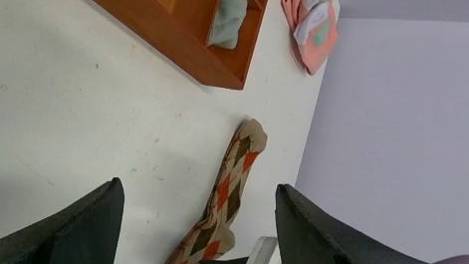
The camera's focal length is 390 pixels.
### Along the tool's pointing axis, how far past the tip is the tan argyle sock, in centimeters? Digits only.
13.5

